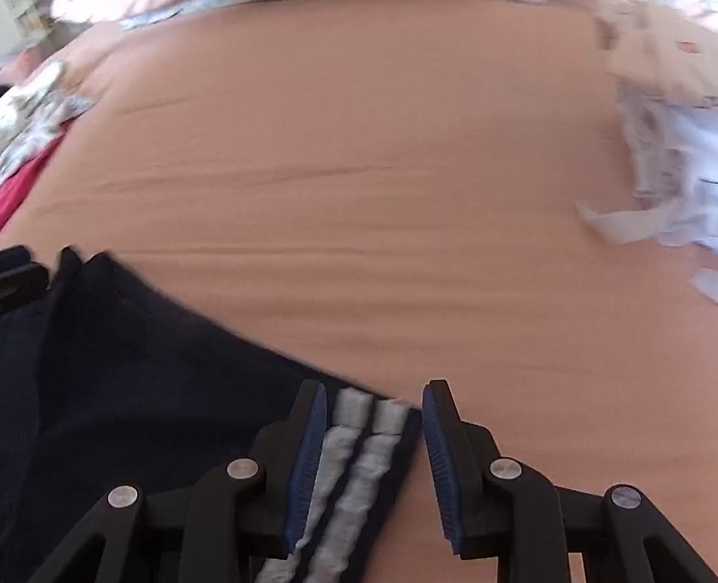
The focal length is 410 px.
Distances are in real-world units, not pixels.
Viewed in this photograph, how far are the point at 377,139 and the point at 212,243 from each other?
123mm

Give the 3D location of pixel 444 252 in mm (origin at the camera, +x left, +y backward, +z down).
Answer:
(-41, -193, -19)

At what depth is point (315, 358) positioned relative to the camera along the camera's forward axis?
0.571 feet

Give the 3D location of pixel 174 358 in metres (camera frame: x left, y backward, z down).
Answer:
(0.088, -0.179, 0.032)

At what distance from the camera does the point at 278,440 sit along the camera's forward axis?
8.5 cm

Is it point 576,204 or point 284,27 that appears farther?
point 284,27

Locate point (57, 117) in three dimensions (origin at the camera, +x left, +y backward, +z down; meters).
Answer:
(0.377, -0.366, -0.210)

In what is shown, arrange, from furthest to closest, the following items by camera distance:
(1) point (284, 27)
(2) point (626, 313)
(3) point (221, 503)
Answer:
(1) point (284, 27)
(2) point (626, 313)
(3) point (221, 503)

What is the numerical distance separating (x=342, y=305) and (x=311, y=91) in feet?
0.674

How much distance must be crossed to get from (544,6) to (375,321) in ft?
1.553

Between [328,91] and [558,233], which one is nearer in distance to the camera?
[558,233]

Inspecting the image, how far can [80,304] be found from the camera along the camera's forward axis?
202 millimetres

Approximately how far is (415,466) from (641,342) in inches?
4.48

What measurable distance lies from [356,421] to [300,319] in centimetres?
5.7

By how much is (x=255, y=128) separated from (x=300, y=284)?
0.154 metres

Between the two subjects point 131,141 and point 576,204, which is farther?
point 131,141

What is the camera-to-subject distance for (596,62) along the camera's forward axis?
0.283m

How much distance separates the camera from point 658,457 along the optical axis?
0.122 meters

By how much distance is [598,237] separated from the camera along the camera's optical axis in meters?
0.183

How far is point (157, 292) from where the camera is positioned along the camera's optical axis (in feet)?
0.672

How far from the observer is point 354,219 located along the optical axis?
21.4 cm

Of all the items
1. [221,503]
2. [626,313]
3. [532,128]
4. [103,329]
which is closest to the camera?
[221,503]

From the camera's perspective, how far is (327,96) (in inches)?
11.47
